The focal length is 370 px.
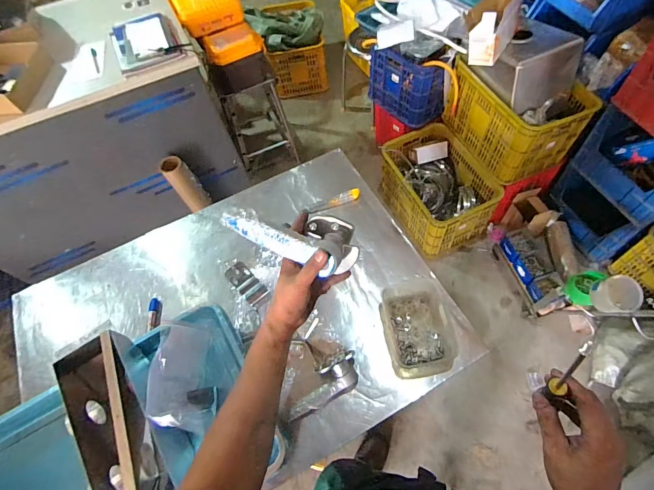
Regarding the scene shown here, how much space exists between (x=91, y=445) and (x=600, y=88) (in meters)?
1.892

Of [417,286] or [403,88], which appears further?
[403,88]

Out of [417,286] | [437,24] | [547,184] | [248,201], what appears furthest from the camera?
[547,184]

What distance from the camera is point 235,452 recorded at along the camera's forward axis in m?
0.467

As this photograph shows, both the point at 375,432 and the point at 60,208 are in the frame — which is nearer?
the point at 375,432

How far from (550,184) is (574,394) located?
1.619m

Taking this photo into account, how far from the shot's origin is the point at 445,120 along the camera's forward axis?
1733mm

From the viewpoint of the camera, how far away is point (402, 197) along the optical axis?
1721 mm

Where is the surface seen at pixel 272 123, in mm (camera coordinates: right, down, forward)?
(-308, -709, 2186)

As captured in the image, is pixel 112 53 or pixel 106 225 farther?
pixel 106 225

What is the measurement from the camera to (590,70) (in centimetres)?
133.7

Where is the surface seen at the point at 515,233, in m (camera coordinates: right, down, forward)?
(0.877, -0.053, 1.640)

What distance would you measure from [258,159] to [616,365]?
187.6cm

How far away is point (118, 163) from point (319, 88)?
1303mm

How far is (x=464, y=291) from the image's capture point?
1669mm

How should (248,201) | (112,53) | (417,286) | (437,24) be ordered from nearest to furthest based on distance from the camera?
1. (417,286)
2. (248,201)
3. (112,53)
4. (437,24)

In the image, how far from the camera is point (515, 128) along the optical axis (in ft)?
4.430

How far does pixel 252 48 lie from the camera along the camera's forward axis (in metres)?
1.529

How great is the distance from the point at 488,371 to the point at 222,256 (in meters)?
1.169

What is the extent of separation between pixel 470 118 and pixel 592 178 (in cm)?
57.3

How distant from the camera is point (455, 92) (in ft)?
5.223

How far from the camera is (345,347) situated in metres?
0.866

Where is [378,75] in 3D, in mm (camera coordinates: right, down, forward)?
(250, -802, 1728)
